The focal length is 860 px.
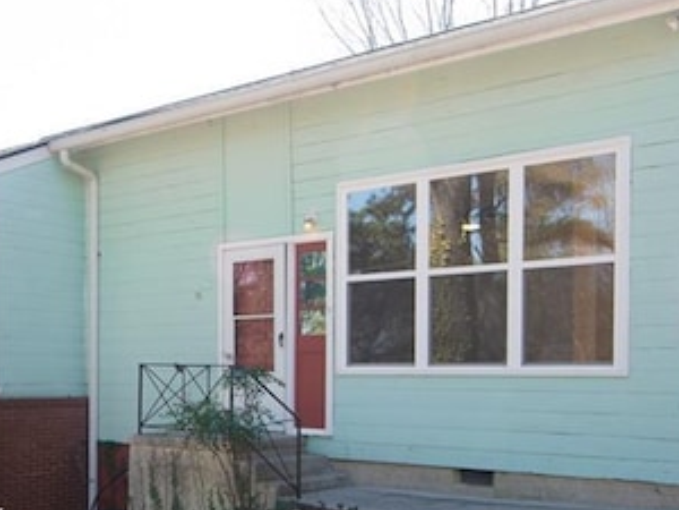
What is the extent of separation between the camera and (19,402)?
9.40m

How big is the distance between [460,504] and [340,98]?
13.4ft

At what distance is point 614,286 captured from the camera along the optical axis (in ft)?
23.6

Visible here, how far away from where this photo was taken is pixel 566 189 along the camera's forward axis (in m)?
7.52

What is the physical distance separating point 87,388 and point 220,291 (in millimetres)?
2299

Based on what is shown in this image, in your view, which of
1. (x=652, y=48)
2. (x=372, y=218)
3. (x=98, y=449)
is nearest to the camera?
(x=652, y=48)

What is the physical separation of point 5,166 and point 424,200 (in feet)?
15.8

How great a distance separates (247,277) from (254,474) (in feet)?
8.26

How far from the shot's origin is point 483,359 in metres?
7.75

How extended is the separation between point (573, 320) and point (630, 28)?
2328mm

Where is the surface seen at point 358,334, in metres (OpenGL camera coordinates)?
(0.17, -0.78, -8.51)

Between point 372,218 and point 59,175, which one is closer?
point 372,218

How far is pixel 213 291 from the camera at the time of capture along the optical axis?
952cm

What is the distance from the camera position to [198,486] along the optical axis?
306 inches

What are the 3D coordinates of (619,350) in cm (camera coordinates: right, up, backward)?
(218, -77, -712)

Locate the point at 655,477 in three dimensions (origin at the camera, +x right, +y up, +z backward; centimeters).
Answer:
(242, -173, -691)

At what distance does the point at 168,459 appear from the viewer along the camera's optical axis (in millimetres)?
8054

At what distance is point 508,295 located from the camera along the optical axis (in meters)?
7.63

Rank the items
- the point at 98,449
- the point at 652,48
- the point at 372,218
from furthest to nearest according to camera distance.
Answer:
1. the point at 98,449
2. the point at 372,218
3. the point at 652,48

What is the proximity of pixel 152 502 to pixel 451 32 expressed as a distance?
16.7 ft

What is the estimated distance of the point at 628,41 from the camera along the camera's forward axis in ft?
24.0

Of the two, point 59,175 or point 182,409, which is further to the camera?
point 59,175

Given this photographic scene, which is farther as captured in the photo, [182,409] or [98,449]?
[98,449]
